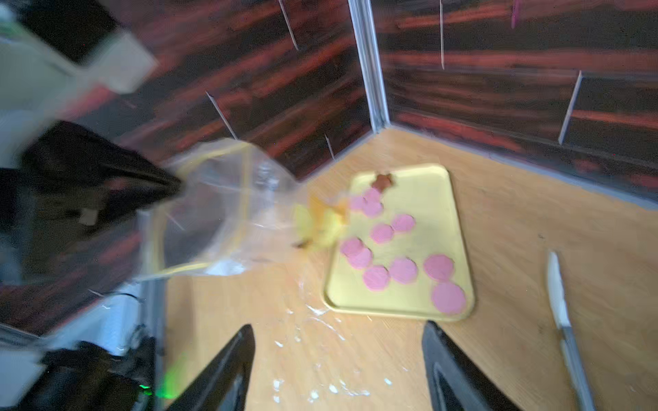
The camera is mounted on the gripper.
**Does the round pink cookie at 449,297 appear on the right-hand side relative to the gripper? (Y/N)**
Y

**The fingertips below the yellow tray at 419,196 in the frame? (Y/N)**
Y.

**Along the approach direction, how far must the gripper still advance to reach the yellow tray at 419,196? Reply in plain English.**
The yellow tray is 35.7 centimeters ahead.

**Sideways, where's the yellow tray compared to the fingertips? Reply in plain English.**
Just about 16.9 centimeters right.

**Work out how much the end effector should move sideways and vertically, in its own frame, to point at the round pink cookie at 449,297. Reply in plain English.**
The gripper should go 15.6 centimeters right and 15.9 centimeters down.

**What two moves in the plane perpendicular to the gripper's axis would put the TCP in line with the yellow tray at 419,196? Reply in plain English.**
The alignment correction needed for the yellow tray at 419,196 in the gripper's own frame is 16.9 centimeters right and 10.5 centimeters down.

